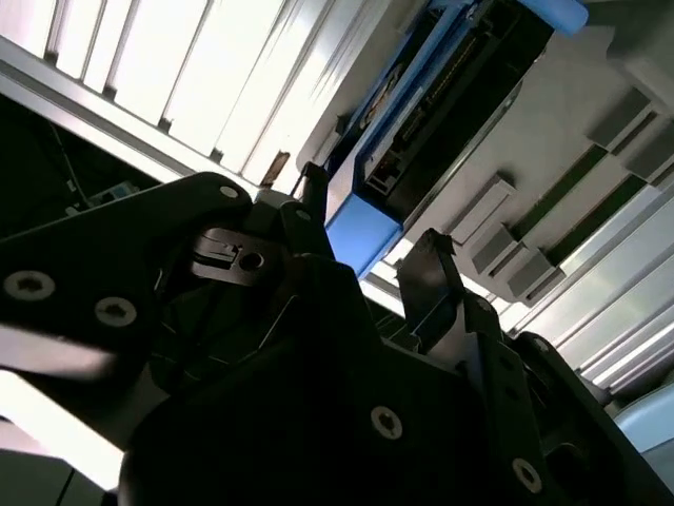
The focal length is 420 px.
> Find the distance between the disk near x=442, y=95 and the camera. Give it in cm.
about 12.1 centimeters
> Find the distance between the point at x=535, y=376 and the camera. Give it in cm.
about 10.6 centimeters
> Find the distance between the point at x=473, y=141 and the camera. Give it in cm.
about 12.7 centimeters
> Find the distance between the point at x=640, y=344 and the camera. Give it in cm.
about 35.2 centimeters
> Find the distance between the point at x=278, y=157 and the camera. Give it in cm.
about 29.4 centimeters
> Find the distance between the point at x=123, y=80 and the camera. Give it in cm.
about 27.1 centimeters
